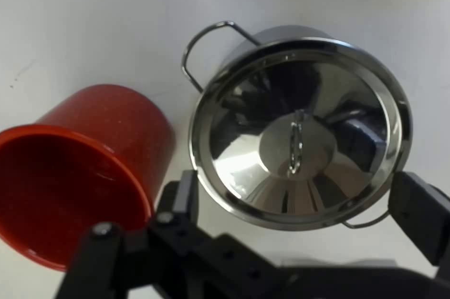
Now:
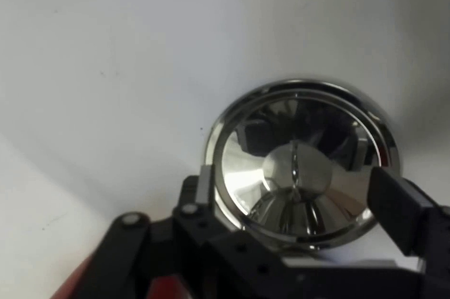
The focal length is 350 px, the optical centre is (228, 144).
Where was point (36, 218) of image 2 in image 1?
[4, 77]
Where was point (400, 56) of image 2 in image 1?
out of view
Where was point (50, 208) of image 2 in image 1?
[17, 61]
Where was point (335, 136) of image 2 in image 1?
moved
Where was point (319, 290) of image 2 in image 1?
on the gripper
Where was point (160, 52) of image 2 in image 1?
out of view
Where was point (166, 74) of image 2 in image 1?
out of view
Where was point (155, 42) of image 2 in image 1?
out of view
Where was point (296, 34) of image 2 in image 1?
out of view
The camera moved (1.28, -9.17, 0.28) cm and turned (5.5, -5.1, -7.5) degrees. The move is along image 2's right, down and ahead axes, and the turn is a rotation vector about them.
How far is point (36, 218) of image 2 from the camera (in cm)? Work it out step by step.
Match in image 1: (4, 77)
Lens distortion: small
Without the rotation = (4, 77) rotated by (-5.5, 5.1, 7.5) degrees = (56, 89)
Parallax in y = 89 - 218 = -129 px
Pixels from centre = 89 - 144 = -55 px
Depth = (focal length * move down - pixels from centre * move ahead) / parallax = (350 * (-9.17) - (-55) * 0.28) / (-129) = (-3209.5 - (-15.4)) / (-129) = -3194.1 / (-129) = 24.8 cm
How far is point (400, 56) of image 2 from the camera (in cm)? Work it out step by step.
Match in image 1: out of view, so can't triangulate
Depth ≈ 15.7 cm
